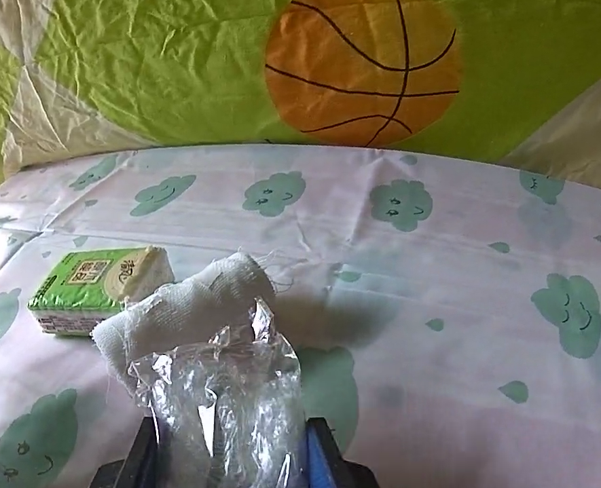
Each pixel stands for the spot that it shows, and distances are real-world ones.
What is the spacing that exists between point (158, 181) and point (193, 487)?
304 mm

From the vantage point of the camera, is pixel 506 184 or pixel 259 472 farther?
pixel 506 184

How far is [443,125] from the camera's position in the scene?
0.31m

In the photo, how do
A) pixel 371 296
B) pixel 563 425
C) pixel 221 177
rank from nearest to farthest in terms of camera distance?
pixel 563 425 → pixel 371 296 → pixel 221 177

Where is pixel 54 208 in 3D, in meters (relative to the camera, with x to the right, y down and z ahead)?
(-0.226, -0.042, 0.342)

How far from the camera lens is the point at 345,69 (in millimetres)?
291

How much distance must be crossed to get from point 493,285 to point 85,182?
375mm

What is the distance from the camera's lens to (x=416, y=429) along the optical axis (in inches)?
5.62

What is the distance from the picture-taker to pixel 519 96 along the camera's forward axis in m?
0.27

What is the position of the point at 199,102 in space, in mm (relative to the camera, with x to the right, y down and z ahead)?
(-82, -125, 339)

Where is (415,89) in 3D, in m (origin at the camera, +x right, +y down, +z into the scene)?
(0.089, -0.118, 0.292)

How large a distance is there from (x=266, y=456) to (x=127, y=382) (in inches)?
2.94

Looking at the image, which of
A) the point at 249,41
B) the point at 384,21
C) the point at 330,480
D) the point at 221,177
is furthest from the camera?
the point at 221,177

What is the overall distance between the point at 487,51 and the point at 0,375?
37.1 centimetres

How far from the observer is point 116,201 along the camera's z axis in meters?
0.33

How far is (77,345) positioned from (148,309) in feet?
0.22

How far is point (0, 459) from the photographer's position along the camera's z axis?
0.13 metres

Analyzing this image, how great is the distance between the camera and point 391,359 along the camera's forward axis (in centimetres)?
17.2

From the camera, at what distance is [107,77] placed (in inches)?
13.18

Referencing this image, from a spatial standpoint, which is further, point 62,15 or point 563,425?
point 62,15

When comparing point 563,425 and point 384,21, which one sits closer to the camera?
point 563,425

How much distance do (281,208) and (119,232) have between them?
0.12 m

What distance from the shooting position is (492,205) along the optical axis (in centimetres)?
27.6
